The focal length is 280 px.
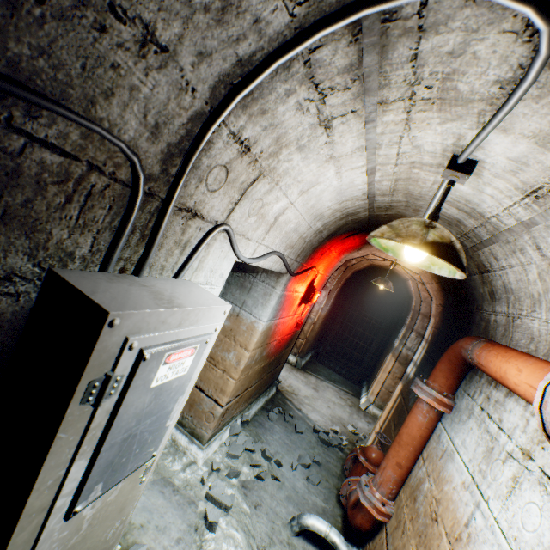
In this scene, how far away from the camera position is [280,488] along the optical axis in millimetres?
2965

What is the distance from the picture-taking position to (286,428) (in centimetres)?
405

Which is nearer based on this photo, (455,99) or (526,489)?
(455,99)

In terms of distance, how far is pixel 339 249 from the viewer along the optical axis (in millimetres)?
3660

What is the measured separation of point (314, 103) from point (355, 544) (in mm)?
3613

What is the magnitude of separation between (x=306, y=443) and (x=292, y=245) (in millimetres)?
3137

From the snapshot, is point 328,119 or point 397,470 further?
point 397,470

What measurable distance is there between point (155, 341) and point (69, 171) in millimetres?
491

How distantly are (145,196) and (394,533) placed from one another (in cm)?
287

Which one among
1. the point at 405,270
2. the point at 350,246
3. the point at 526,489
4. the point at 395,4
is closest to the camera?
the point at 395,4

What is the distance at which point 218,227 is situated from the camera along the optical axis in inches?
50.0

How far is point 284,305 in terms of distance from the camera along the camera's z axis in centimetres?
307

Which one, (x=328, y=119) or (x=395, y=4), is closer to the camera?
(x=395, y=4)

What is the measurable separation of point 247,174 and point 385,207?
61.3 inches

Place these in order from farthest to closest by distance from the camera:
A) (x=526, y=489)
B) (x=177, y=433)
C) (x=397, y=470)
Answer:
(x=177, y=433)
(x=397, y=470)
(x=526, y=489)

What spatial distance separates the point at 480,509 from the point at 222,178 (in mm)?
2040

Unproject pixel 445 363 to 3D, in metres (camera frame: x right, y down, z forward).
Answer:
(1.41, 0.74, 2.28)

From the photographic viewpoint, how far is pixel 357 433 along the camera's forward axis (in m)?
4.82

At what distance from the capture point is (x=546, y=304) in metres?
1.47

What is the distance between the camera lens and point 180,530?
2.14 meters

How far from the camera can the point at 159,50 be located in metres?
0.64

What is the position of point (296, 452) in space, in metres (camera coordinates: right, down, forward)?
(0.28, 2.35, 3.64)

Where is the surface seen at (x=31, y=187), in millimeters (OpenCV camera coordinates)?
(-558, -200, 629)
